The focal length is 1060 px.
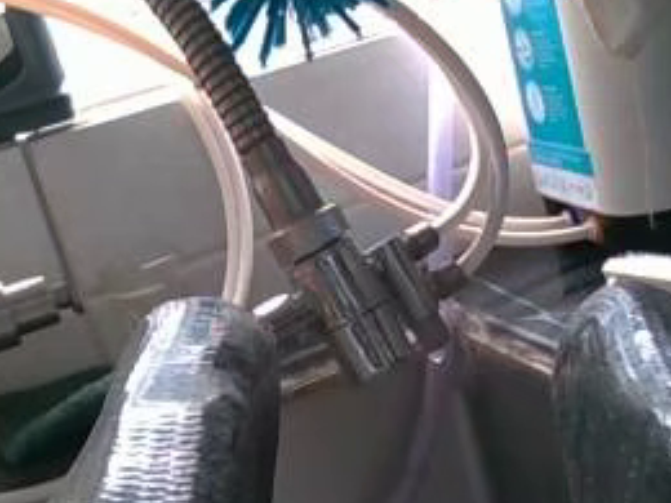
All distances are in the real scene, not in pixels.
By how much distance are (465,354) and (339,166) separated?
0.101 metres

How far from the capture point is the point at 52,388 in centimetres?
46.1

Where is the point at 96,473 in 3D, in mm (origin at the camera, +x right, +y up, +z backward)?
(-15, -15, -66)

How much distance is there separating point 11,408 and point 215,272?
11.0 cm

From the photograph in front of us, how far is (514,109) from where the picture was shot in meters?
0.506

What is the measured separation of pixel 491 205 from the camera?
345mm

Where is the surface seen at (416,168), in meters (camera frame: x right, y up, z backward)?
(0.040, 0.039, -0.504)

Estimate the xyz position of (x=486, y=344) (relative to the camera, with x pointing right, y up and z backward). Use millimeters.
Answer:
(64, -40, -435)

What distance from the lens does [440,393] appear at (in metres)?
0.474

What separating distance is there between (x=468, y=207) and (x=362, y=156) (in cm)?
17.0

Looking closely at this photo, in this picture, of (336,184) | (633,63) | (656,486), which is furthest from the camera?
(336,184)

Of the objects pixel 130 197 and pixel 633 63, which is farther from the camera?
pixel 130 197

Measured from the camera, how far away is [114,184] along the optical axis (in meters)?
0.475

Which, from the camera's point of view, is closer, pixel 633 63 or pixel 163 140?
pixel 633 63

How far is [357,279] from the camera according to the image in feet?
0.994

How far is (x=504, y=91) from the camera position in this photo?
1.661 ft

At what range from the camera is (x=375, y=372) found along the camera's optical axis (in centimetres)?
30.5

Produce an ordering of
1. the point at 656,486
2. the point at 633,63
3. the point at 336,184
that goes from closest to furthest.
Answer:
1. the point at 656,486
2. the point at 633,63
3. the point at 336,184

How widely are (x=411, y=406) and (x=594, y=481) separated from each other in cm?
39.6

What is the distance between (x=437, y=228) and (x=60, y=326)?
203 mm

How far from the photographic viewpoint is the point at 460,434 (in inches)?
18.89

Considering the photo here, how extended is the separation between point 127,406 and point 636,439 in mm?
38
